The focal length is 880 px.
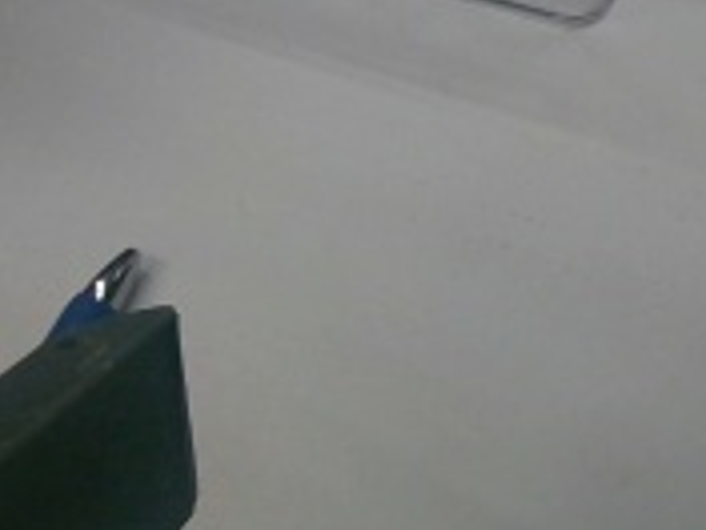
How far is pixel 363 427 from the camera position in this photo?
0.622 feet

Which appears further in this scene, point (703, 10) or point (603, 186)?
point (703, 10)

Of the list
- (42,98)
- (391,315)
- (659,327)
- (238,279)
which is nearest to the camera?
(659,327)

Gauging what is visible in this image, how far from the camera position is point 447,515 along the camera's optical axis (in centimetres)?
17.2

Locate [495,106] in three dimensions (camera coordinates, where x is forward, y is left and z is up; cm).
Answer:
(22.9, -3.8, 4.2)

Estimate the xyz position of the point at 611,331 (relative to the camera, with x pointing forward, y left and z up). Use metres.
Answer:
(0.183, -0.056, -0.014)

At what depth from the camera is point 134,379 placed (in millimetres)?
83

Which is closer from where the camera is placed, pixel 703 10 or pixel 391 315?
pixel 391 315

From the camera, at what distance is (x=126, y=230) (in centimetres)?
24.6

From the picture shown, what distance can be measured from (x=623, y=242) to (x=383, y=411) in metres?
0.07

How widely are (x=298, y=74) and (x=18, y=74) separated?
9.8 centimetres

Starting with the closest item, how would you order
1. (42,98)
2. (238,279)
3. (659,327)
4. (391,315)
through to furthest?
(659,327)
(391,315)
(238,279)
(42,98)

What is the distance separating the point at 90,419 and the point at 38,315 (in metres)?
0.17

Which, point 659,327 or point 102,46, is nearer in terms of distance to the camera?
point 659,327

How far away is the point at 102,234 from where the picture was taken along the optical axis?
0.815ft

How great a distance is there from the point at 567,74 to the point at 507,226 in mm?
51

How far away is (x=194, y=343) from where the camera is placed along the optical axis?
0.22 m

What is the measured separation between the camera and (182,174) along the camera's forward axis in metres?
0.25

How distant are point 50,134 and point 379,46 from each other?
101mm

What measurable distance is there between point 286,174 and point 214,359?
0.180ft

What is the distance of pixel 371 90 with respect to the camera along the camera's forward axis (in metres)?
0.25

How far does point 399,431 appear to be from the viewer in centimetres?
18.6

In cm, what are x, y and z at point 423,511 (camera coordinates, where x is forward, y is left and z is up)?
(17.4, -1.4, -4.9)
